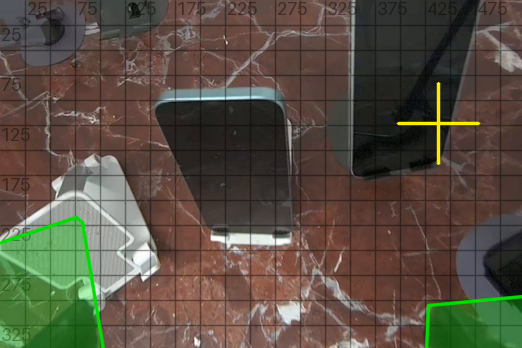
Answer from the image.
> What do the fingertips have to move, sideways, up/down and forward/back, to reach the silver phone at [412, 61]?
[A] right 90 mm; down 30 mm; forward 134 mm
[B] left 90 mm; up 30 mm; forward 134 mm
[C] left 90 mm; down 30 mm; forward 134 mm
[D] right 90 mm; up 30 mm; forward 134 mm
[D] right 90 mm; up 30 mm; forward 134 mm
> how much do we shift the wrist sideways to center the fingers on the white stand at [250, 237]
left 9 mm
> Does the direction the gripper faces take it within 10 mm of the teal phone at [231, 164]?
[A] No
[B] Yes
[A] No
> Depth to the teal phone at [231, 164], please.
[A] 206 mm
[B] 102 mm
[A] 206 mm
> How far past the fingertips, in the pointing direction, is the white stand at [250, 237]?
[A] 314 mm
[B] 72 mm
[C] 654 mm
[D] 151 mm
[D] 151 mm
